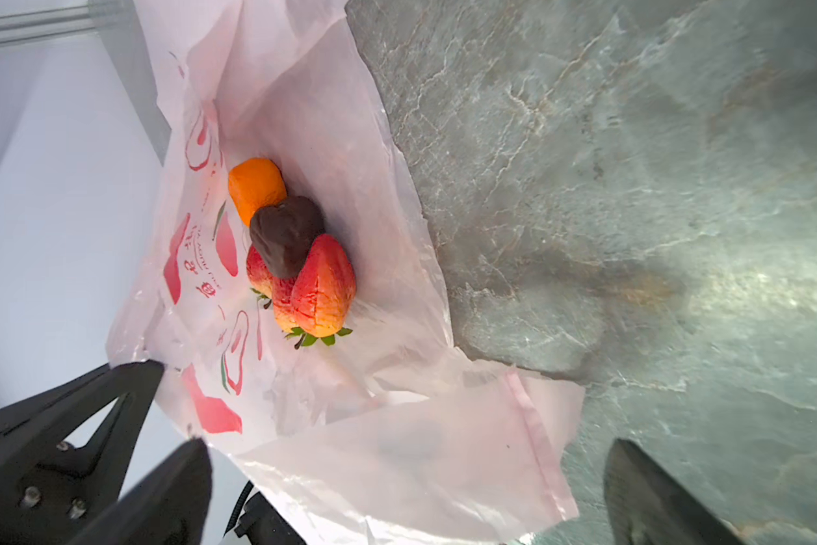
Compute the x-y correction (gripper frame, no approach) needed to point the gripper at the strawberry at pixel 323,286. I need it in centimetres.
left 5.9, down 10.5
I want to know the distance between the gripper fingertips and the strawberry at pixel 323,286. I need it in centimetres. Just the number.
24.3
